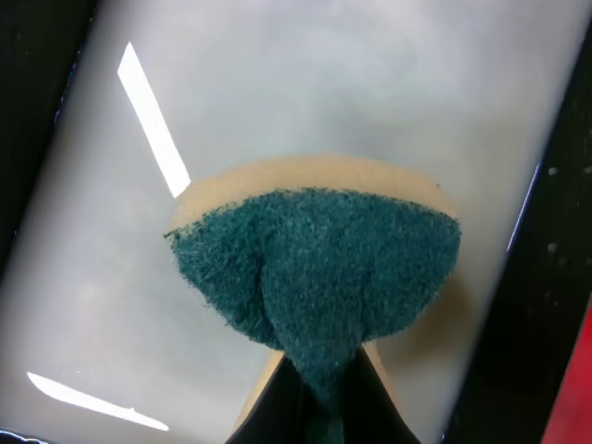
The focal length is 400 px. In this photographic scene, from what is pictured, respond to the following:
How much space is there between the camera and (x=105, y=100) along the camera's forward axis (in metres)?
0.15

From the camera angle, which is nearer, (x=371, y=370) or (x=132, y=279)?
(x=371, y=370)

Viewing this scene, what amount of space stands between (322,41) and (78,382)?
153mm

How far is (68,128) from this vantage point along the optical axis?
0.485 feet

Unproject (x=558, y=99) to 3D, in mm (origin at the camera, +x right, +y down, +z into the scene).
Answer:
(100, -47, 145)

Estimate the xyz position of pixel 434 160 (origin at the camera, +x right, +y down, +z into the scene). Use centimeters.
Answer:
(5.2, -2.3, 14.6)

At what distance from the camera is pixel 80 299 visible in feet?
0.49

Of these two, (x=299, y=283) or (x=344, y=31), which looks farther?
(x=344, y=31)

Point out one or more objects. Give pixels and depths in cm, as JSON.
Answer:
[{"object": "sponge", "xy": [316, 278], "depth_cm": 7.5}]

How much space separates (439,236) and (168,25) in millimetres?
125

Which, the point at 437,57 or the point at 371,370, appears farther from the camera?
the point at 437,57

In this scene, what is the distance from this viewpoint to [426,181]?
0.15 meters

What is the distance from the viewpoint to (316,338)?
0.249 feet

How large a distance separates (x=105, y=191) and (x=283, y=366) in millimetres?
103

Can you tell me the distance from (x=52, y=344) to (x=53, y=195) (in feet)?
0.18

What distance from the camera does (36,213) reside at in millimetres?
148

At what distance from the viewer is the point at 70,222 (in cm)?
14.9

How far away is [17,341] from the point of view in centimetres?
15.0
